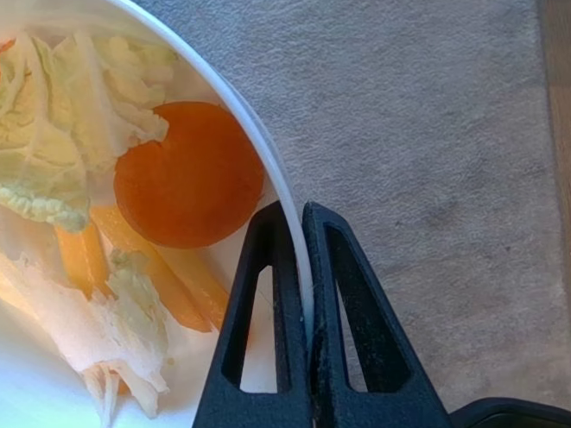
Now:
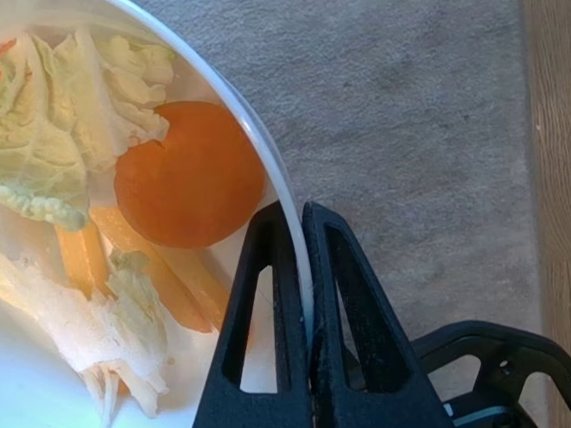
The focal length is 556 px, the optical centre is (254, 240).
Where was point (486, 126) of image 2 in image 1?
[526, 255]
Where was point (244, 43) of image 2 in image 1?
[303, 189]
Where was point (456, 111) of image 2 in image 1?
[498, 243]
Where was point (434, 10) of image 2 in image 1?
[476, 157]
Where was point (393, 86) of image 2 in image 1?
[440, 223]
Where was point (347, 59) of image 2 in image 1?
[398, 201]
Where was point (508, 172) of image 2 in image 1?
[547, 295]
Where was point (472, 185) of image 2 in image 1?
[515, 308]
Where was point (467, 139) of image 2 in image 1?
[509, 267]
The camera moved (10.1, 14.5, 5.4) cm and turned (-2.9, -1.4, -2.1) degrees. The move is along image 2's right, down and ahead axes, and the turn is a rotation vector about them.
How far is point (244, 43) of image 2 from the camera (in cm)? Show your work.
In image 1: (303, 189)
Lens distortion: small
Without the rotation = (303, 189) rotated by (2.9, 1.4, 2.1) degrees = (319, 162)
Disparity in y = 162 - 43 = 119 px
Pixels from centre = 162 - 240 = -78 px
Depth = (focal length * move down - pixels from centre * move ahead) / disparity = (556 * 14.5 - (-78) * 5.4) / 119 = (8062 - (-421.2)) / 119 = 8483.2 / 119 = 71.3 cm
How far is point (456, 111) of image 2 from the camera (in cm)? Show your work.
In image 1: (498, 243)
Lens distortion: small
Without the rotation = (498, 243) rotated by (2.9, 1.4, 2.1) degrees = (515, 224)
Disparity in y = 224 - 111 = 113 px
Pixels from centre = 224 - 240 = -16 px
Depth = (focal length * move down - pixels from centre * move ahead) / disparity = (556 * 14.5 - (-16) * 5.4) / 113 = (8062 - (-86.4)) / 113 = 8148.4 / 113 = 72.1 cm
